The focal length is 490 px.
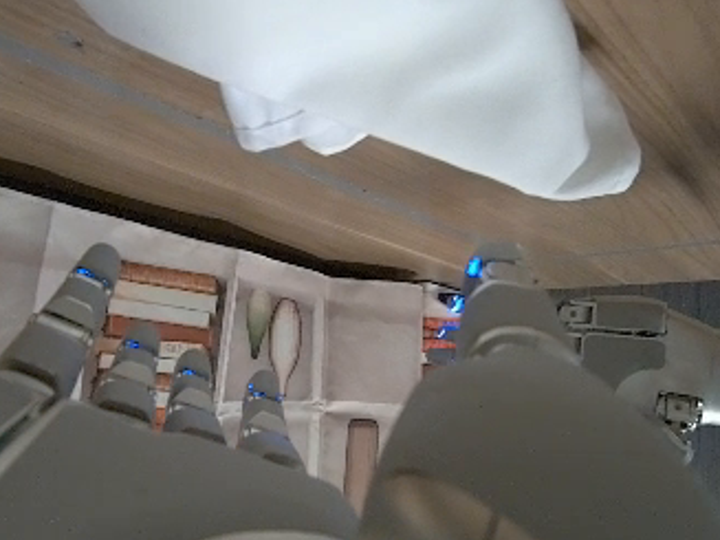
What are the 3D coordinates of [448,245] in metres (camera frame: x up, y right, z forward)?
(0.026, 0.110, 0.660)

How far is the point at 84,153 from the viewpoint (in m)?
0.417

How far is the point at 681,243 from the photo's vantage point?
60.1 centimetres

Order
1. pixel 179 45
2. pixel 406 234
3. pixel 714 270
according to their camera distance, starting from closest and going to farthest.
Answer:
1. pixel 179 45
2. pixel 406 234
3. pixel 714 270

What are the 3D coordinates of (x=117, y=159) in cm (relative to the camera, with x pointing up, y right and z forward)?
(9.3, -22.3, 43.0)

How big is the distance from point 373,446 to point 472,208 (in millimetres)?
416

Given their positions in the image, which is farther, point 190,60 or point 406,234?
point 406,234

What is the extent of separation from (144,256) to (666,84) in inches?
18.45

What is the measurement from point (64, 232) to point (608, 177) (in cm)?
45.8

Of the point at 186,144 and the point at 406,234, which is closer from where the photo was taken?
the point at 186,144

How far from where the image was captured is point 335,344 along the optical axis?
2.443 feet

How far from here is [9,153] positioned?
41.8 centimetres

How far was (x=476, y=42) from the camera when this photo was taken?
202mm

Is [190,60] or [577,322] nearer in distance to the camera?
[190,60]

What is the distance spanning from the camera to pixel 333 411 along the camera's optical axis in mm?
733

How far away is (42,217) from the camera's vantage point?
1.451 ft

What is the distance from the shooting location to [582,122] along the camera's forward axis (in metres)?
0.233

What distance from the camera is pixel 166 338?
534 millimetres

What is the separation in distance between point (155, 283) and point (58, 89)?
0.813 feet

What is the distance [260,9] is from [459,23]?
7.4cm

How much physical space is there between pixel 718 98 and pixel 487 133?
0.179m

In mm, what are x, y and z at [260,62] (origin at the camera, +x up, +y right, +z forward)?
(73, -40, 192)

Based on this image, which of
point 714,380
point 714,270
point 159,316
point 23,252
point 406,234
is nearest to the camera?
point 714,380
